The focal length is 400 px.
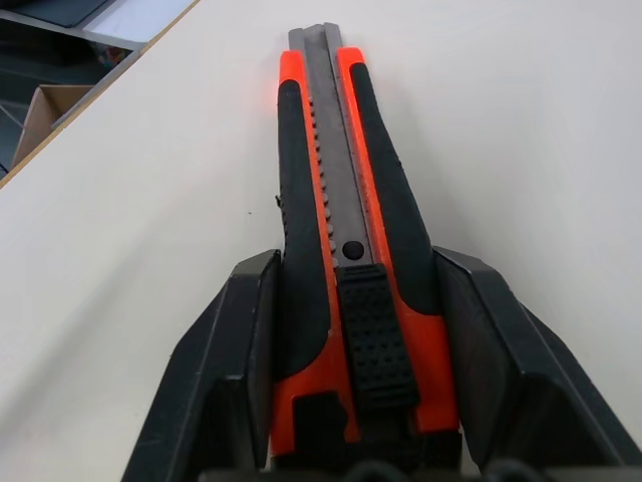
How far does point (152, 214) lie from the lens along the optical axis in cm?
12.0

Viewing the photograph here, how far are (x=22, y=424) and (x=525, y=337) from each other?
0.356 feet

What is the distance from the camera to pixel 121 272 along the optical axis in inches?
4.34

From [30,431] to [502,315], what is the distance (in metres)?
0.104

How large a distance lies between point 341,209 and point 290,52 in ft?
0.242

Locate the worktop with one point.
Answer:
(523,122)

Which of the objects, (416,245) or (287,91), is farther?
(287,91)

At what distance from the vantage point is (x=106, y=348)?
0.326ft

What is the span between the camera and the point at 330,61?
142 mm

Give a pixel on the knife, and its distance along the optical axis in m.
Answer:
(346, 231), 0.101 m

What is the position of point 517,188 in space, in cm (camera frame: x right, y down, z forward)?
(6.0, -1.7, 12.0)

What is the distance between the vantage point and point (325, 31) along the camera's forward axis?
15.8 cm

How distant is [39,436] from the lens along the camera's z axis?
9.0cm

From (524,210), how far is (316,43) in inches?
3.93

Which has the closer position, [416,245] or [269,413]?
[269,413]

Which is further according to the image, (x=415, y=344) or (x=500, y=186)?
(x=500, y=186)

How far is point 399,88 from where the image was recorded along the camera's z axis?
14.1cm

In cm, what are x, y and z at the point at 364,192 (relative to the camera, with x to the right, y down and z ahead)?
(1.1, -1.3, 10.3)

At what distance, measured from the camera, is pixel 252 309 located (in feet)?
0.223
